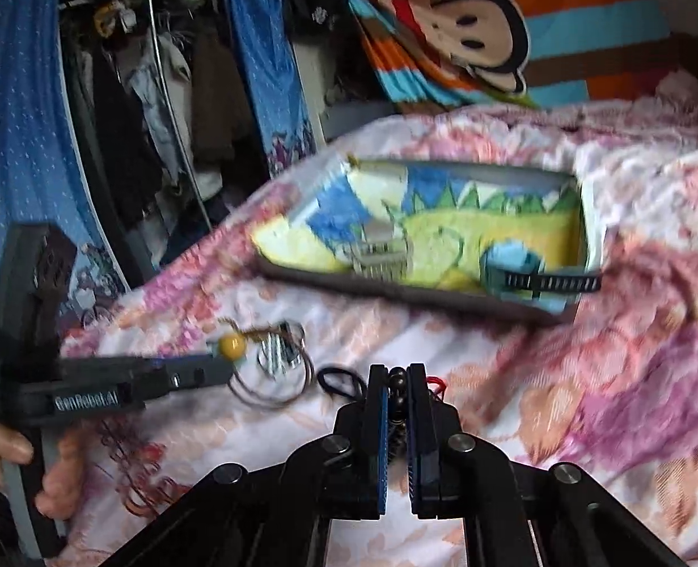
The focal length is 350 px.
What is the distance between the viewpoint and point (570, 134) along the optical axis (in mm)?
819

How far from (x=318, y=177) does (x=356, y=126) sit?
3.196ft

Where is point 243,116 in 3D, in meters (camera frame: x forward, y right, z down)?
(1.110, -0.391, -0.592)

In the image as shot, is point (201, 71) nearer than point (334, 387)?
No

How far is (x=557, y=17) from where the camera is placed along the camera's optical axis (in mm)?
986

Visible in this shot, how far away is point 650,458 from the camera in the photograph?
4.76 inches

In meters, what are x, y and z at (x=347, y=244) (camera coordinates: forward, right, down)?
(0.421, -0.002, -0.047)

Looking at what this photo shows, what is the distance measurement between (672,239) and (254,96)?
49.18 inches

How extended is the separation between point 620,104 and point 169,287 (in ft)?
5.242

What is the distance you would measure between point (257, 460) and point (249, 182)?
135.8 cm

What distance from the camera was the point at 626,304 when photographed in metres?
0.211

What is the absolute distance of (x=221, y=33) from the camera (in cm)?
99.8

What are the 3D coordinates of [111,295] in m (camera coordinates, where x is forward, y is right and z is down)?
(0.809, -0.665, 0.032)

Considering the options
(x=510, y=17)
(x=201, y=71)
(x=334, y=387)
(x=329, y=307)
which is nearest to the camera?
(x=334, y=387)

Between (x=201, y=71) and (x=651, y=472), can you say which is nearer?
(x=651, y=472)

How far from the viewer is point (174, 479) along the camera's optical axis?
0.534ft

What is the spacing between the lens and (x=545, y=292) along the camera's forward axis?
0.228m

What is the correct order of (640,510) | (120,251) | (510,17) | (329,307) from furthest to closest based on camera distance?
(510,17), (120,251), (329,307), (640,510)

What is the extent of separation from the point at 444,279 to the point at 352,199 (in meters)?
0.220

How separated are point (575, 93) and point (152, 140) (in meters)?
1.733

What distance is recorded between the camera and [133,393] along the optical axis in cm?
13.4

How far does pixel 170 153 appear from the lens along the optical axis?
1049mm

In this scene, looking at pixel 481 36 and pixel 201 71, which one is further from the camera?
pixel 481 36
